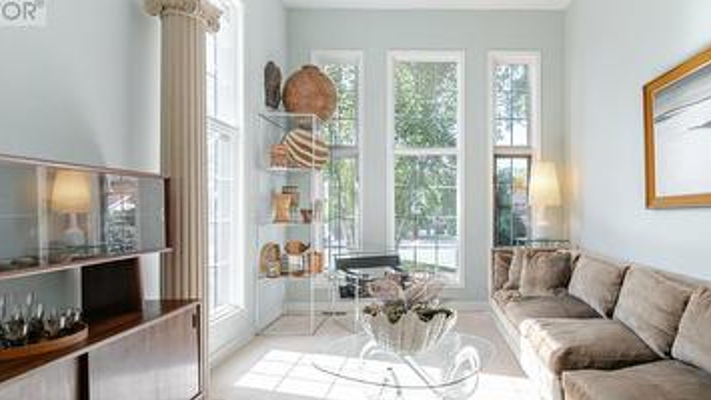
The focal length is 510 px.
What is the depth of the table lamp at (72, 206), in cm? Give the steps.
Edges: (71, 169), (71, 246)
Actual size: about 28.0 cm
Size in the image = 246 - 169 = 77 px
Depth = focal length * actual size / size in the image = 510 * 28.0 / 77 = 185.5 cm
